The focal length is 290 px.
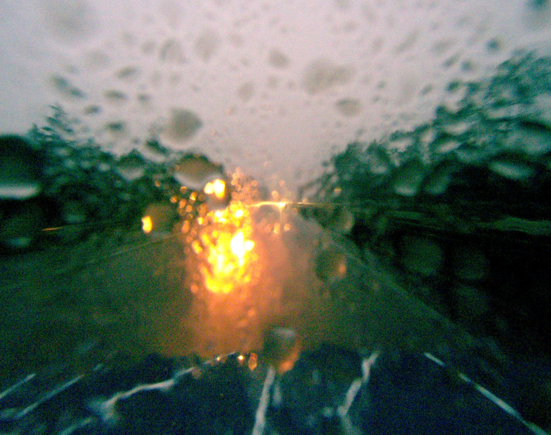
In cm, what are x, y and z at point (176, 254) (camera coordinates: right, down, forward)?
(-336, 123, 1005)

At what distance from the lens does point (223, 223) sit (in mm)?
19413

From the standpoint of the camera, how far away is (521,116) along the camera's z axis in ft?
125

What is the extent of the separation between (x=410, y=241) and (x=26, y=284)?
10.4 m

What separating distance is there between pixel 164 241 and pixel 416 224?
34.7 feet

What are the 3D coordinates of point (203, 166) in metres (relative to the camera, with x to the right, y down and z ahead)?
(-13.05, -9.35, 52.95)

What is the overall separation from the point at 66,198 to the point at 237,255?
25.2 meters

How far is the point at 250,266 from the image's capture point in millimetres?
7761

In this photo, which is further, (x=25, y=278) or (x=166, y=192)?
(x=166, y=192)

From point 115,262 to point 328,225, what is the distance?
1222 cm

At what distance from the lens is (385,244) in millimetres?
9467

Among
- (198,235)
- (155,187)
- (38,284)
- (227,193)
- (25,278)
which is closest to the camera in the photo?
(38,284)

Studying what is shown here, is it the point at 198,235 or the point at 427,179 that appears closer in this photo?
the point at 198,235

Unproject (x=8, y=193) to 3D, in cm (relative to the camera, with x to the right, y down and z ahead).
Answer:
(-2002, -181, 2213)

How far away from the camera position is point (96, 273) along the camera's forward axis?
7.60 m

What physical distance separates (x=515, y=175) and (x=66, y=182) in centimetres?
6019

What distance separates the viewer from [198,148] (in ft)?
171

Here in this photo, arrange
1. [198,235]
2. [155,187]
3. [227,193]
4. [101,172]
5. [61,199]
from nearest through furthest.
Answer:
[198,235]
[227,193]
[61,199]
[155,187]
[101,172]

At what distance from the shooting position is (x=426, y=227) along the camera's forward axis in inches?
361

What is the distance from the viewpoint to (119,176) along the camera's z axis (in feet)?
193

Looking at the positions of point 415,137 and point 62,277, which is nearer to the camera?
point 62,277

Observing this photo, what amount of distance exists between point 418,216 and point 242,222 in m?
12.9

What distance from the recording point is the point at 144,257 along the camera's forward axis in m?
9.68
